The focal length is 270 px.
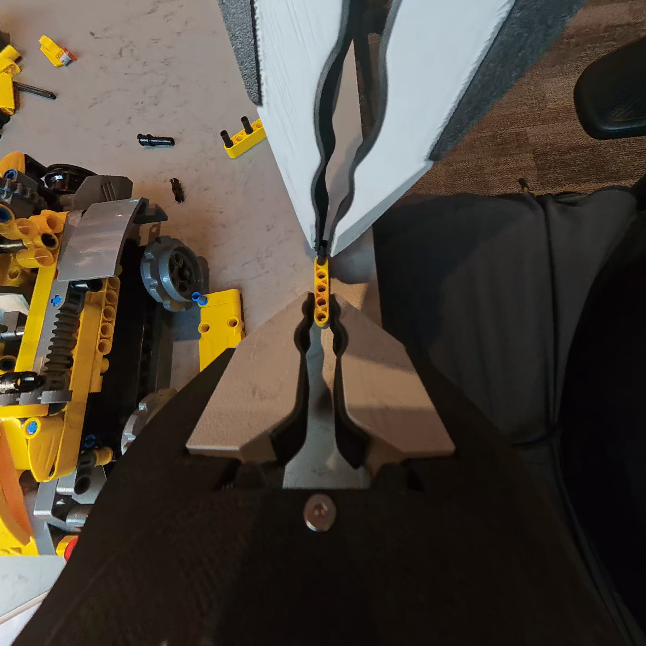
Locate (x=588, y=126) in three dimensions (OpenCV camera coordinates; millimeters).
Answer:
(218, -162, 222)

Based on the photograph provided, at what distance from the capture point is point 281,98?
3.43 inches

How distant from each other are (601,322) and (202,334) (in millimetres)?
278

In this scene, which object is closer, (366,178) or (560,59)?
(366,178)

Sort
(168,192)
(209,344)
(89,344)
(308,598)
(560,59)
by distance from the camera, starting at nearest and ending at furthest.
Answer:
(308,598) → (89,344) → (209,344) → (168,192) → (560,59)

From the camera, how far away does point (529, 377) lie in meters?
0.22

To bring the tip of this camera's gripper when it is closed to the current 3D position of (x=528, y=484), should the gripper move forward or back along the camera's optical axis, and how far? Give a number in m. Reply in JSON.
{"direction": "back", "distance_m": 0.094}

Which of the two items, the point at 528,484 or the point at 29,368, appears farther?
the point at 29,368

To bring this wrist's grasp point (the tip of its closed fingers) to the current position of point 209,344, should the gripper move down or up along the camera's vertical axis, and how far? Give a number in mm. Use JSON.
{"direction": "down", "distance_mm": 27}

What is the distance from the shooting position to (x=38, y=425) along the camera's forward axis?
0.10 meters

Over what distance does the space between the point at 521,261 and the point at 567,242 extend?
0.04m

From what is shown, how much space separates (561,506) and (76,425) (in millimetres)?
308

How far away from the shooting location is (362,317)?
11.2cm

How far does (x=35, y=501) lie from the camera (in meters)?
0.11

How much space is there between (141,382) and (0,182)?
0.328ft

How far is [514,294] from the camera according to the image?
0.759ft

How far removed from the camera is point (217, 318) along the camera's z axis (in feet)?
0.50

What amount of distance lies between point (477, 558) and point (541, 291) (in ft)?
0.81

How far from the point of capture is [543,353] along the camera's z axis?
218 mm

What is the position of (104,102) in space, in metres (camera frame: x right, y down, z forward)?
(-0.174, -0.175, 0.215)

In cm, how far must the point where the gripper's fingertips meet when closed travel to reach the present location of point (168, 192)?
13.5

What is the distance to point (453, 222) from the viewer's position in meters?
0.27

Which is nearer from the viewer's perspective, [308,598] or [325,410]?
[308,598]

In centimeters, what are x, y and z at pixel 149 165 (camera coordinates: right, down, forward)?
(-12.5, -11.3, 19.5)

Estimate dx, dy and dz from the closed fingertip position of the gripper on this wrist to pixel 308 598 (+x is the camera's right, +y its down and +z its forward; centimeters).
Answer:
(-0.2, 5.6, -11.2)

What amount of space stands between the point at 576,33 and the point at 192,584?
1743 mm

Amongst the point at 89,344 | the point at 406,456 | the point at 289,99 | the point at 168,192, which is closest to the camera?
the point at 406,456
